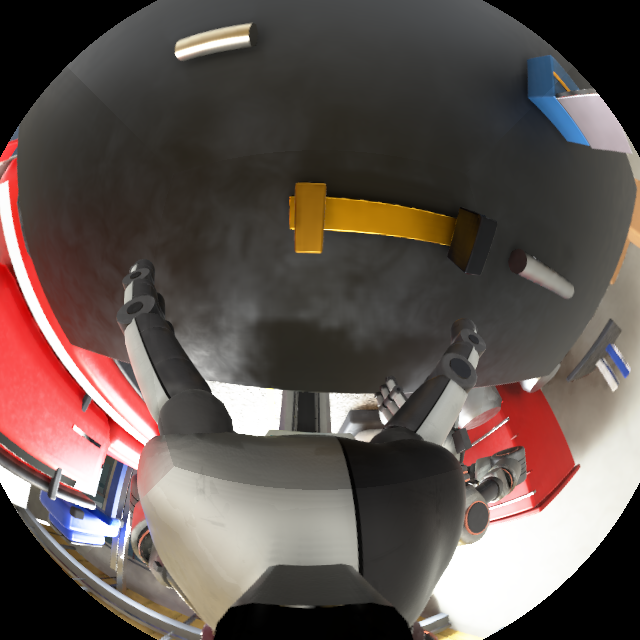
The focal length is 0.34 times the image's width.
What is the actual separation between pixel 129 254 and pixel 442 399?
0.43 m

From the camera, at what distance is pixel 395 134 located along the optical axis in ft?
0.57

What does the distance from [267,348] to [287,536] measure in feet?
1.23

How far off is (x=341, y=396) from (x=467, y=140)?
211.6 cm

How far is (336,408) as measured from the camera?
86.31 inches

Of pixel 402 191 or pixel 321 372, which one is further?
pixel 321 372

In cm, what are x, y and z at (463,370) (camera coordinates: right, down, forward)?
(6.6, 2.3, 8.2)

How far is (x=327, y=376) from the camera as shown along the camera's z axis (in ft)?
1.43

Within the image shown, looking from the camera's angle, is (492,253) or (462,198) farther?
(492,253)

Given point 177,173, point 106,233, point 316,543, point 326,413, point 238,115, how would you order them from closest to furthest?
point 316,543
point 238,115
point 177,173
point 106,233
point 326,413

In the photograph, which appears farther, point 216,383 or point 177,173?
point 216,383

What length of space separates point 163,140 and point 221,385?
211.4cm

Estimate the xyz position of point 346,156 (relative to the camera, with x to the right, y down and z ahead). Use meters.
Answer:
(0.030, -0.186, 0.195)

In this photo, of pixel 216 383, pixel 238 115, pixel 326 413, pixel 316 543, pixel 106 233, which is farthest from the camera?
pixel 216 383

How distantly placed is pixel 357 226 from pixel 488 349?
44.4 cm

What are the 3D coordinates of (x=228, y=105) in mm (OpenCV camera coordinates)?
(-105, -246, 144)

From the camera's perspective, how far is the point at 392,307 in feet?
1.08

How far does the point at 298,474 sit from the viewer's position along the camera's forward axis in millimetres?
27

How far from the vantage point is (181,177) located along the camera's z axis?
0.633 ft

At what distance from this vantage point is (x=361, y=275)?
294 millimetres

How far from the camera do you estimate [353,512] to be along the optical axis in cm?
2.2

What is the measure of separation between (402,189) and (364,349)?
273 mm

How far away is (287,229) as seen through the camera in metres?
0.25
